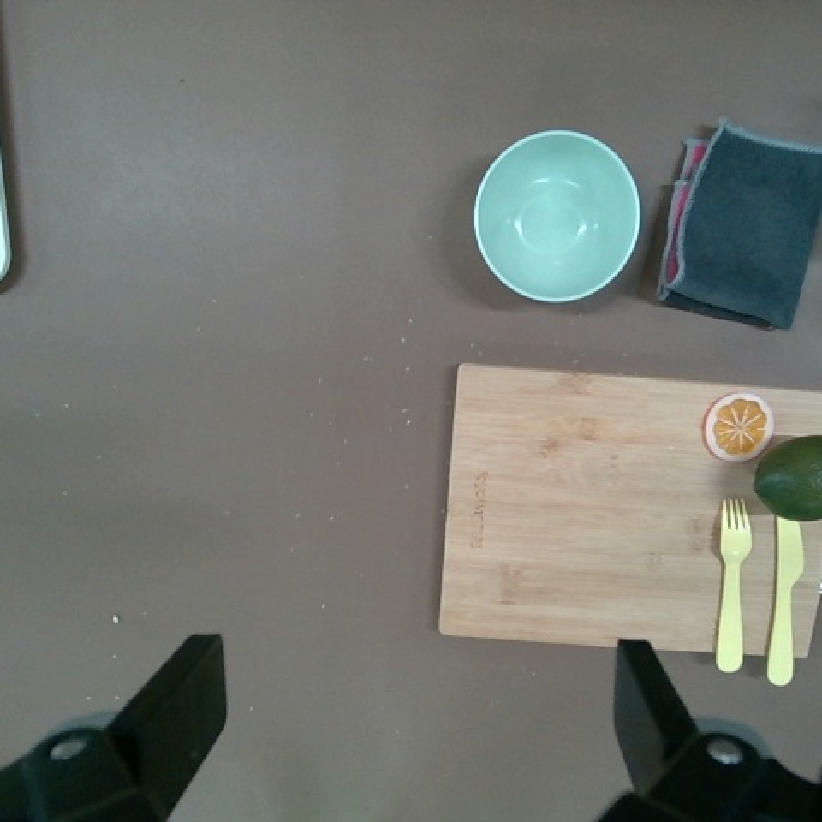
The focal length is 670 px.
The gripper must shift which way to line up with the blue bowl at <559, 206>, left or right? Right
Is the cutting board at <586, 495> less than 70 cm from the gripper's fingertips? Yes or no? Yes
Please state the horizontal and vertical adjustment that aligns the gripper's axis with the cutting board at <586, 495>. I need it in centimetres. Right 11.2 cm, down 5.4 cm
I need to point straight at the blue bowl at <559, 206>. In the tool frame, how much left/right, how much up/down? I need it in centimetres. Right 8.3 cm, up 17.9 cm
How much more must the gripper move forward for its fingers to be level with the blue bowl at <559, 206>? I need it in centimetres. 37.2 cm
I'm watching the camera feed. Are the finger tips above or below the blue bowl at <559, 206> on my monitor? Below
